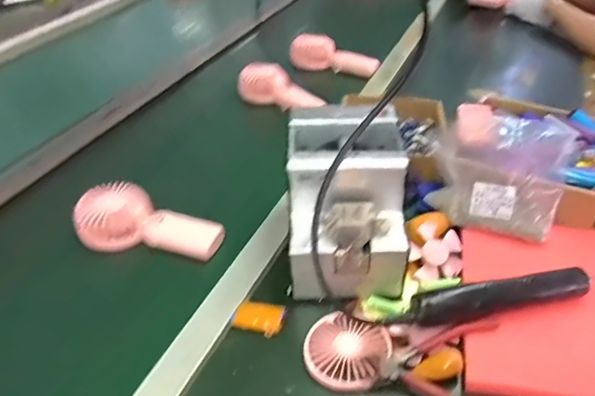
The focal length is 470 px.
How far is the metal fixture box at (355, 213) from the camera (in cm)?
53.4
